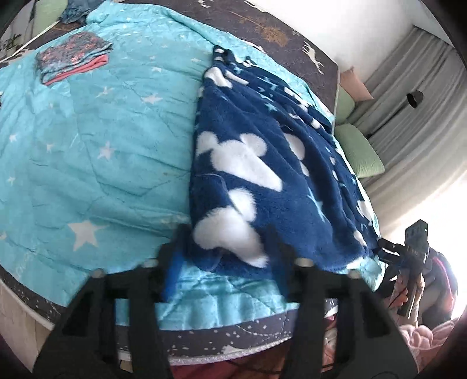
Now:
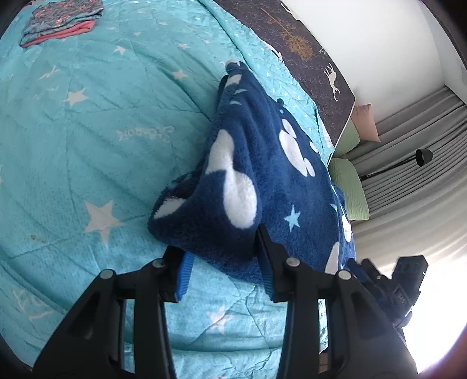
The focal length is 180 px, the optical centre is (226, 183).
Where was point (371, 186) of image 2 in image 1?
[378, 141]
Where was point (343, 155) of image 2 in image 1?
[344, 121]
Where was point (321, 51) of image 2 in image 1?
[294, 33]
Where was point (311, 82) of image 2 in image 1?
[295, 63]
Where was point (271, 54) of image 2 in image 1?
[253, 49]
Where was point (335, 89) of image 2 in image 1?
[317, 63]
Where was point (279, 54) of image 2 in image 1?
[260, 47]
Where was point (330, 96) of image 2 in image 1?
[315, 71]
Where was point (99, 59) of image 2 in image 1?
[146, 77]
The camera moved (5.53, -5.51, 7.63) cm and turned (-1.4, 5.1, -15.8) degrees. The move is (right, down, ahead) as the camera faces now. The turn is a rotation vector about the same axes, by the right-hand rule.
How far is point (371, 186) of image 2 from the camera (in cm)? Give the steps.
In image 1: (378, 141)
Lens distortion: too large to triangulate
Depth: about 106.3 cm
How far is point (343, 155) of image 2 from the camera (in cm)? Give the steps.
In image 1: (344, 121)
Lens distortion: too large to triangulate
Depth: about 134.7 cm
